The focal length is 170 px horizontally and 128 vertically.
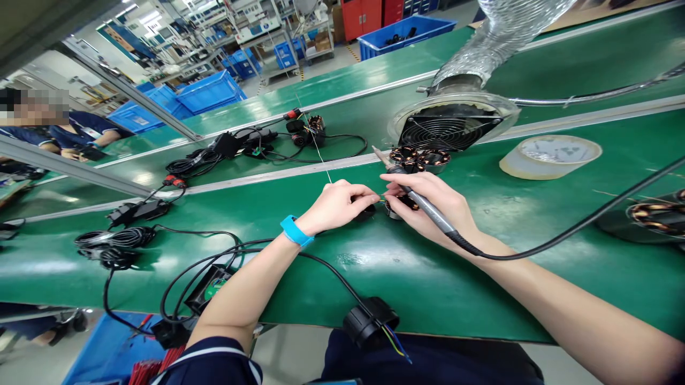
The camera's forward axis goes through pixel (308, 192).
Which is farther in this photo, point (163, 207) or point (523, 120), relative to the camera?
point (163, 207)

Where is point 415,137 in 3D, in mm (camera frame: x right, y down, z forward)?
(205, -140, 323)

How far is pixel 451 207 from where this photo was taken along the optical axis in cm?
18.5

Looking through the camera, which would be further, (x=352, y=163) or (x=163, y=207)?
(x=163, y=207)

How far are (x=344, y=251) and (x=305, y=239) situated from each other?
0.116 m

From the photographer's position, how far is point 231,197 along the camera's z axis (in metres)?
0.507

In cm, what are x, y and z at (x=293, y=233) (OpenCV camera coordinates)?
(-2.2, 7.6, 23.3)

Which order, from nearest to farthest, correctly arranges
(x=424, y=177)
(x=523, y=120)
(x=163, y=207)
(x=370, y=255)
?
(x=424, y=177), (x=370, y=255), (x=523, y=120), (x=163, y=207)

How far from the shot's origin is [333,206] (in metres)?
0.236

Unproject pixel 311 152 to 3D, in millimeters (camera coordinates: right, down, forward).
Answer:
(9, -164, 520)

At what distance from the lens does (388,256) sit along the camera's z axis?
28.3 cm

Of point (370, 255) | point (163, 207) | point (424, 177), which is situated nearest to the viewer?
point (424, 177)

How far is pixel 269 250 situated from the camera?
0.245 meters

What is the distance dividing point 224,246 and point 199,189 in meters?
0.282

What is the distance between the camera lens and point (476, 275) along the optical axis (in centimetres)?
23.9

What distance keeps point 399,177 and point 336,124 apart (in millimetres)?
468

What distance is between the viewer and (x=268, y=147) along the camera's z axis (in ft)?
1.920

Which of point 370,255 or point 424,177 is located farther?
point 370,255

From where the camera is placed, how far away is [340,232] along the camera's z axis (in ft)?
1.100

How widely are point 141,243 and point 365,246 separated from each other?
613 millimetres

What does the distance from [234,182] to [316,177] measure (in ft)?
0.916

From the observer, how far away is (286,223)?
0.250 metres

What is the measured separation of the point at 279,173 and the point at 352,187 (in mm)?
299
